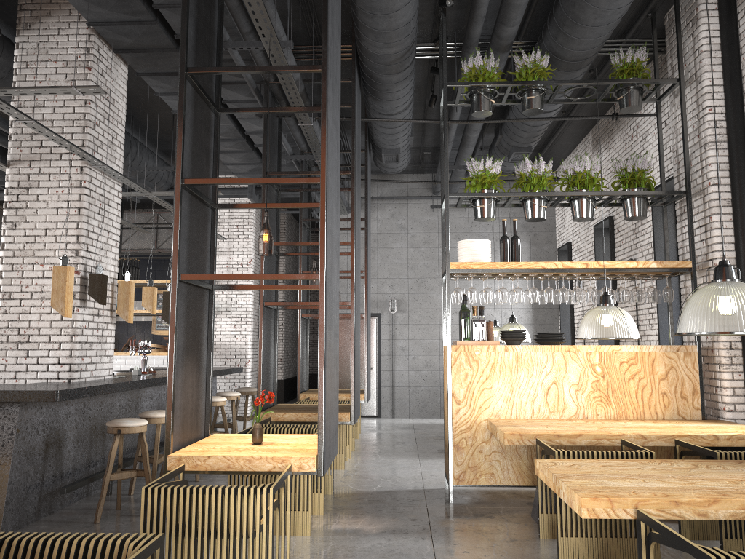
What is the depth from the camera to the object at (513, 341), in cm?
633.9
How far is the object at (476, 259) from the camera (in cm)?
645.5
